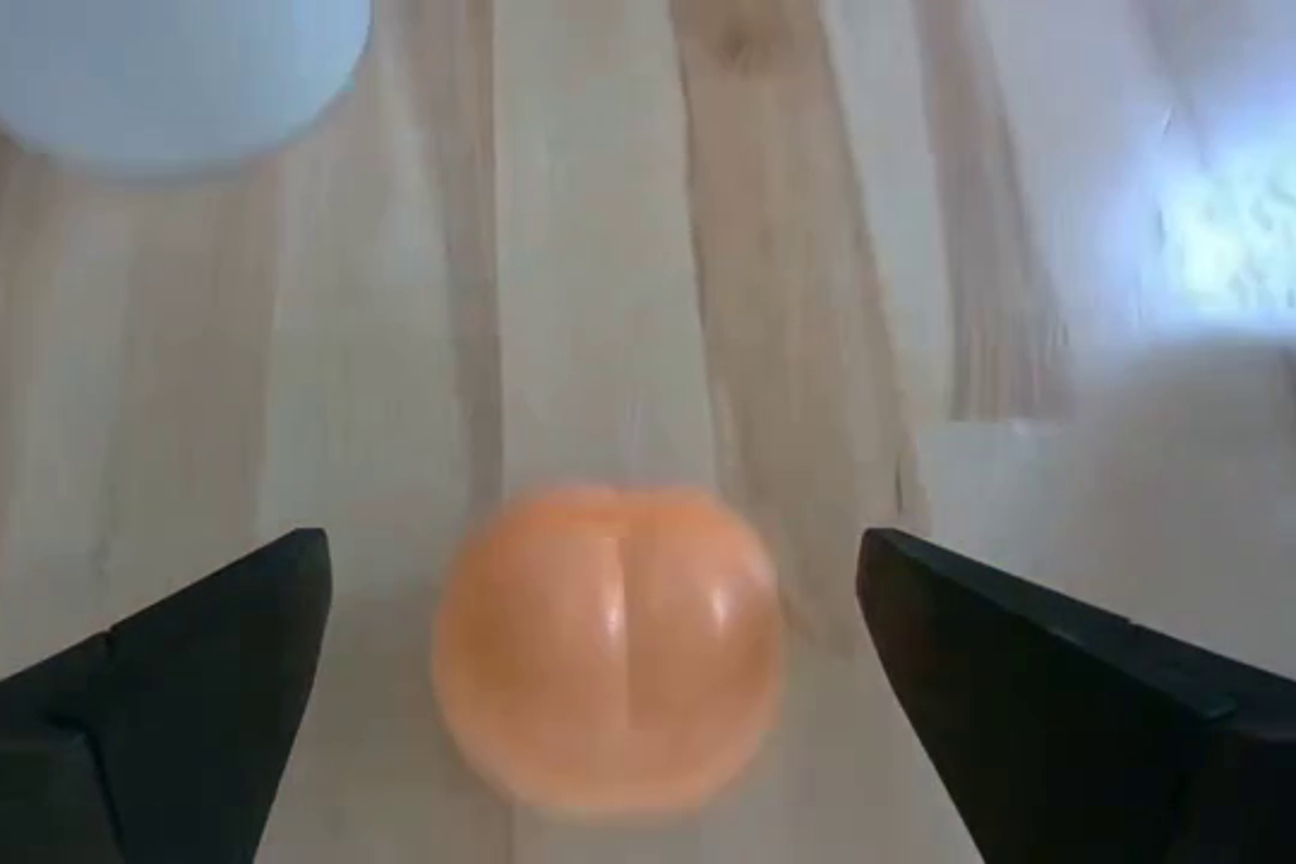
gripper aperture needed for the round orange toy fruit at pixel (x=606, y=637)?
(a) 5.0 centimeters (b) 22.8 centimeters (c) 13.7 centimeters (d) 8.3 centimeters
a
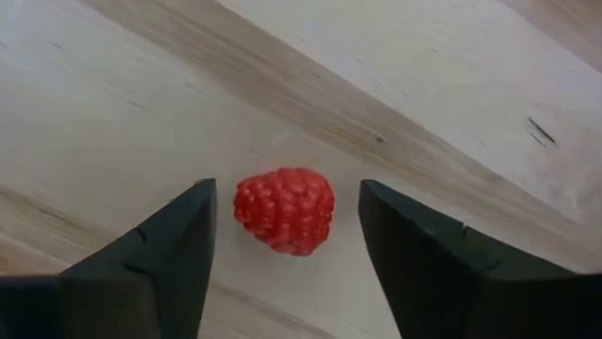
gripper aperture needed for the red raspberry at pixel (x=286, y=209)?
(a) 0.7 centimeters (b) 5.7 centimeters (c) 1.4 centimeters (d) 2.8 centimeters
d
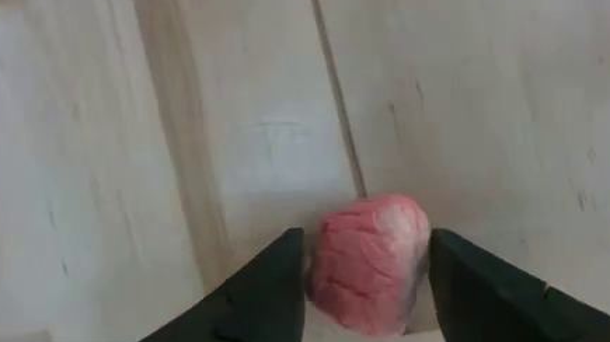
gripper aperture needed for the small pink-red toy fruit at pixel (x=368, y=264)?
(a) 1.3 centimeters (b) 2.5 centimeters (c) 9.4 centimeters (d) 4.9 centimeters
b
